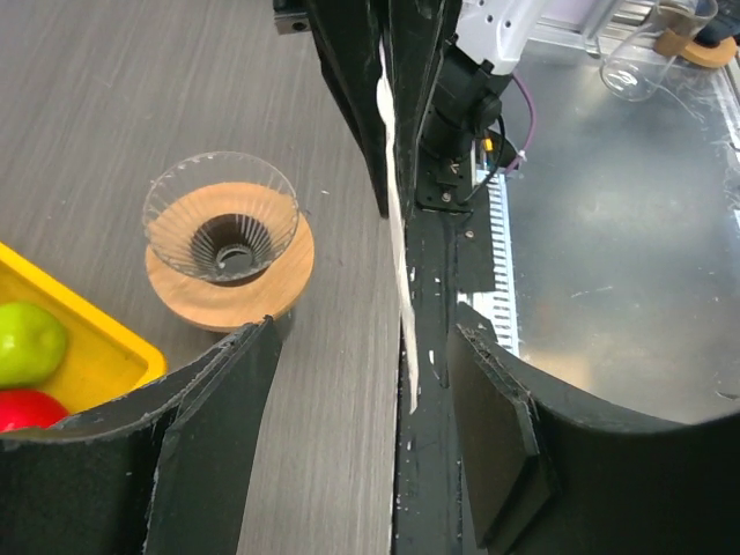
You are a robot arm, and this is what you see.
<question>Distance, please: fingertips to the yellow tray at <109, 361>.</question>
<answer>The gap between the jaw tips and the yellow tray at <109, 361> is about 36.5 cm.</answer>
